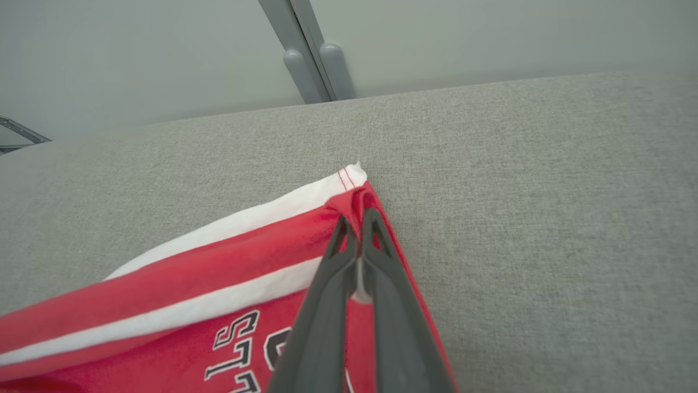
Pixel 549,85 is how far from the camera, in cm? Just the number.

20.2

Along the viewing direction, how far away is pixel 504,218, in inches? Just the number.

6.0

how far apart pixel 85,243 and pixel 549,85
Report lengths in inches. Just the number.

15.1

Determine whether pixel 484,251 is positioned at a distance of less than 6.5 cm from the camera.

nope

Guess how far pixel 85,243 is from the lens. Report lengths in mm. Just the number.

205

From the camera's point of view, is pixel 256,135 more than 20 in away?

nope

